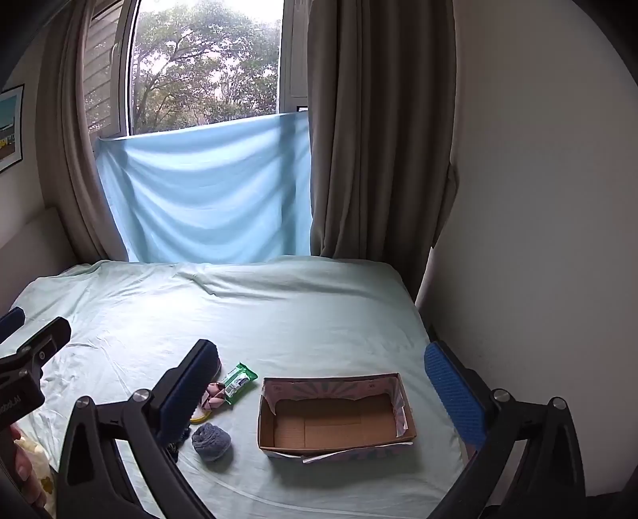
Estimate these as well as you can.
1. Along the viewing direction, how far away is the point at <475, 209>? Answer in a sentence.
The z-distance from the camera to the point at <475, 209> is 65.6 centimetres.
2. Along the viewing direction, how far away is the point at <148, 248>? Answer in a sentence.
The z-distance from the camera to the point at <148, 248> is 108.9 centimetres.
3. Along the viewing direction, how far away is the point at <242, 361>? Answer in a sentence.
The z-distance from the camera to the point at <242, 361> is 59.4 centimetres.
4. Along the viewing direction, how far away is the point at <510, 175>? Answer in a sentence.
The z-distance from the camera to the point at <510, 175> is 47.1 centimetres.
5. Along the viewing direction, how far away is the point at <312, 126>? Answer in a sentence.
The z-distance from the camera to the point at <312, 126> is 75.6 centimetres.
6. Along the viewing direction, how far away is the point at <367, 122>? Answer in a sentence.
The z-distance from the camera to the point at <367, 122> is 71.0 centimetres.
